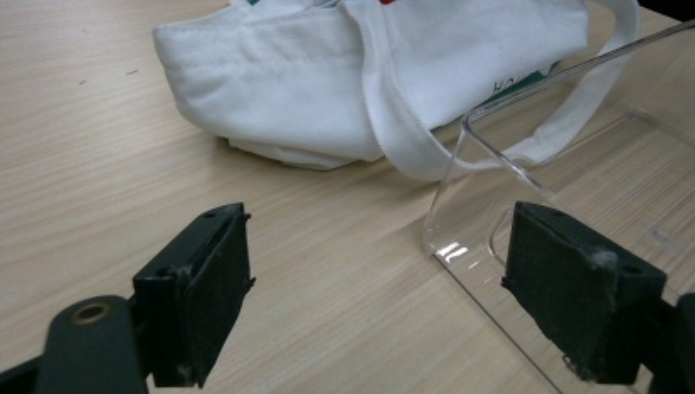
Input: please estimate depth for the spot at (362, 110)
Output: 202 millimetres.
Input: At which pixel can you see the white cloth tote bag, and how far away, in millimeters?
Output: (355, 71), 206 millimetres
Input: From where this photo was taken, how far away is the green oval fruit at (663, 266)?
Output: I can't find the green oval fruit in this picture.
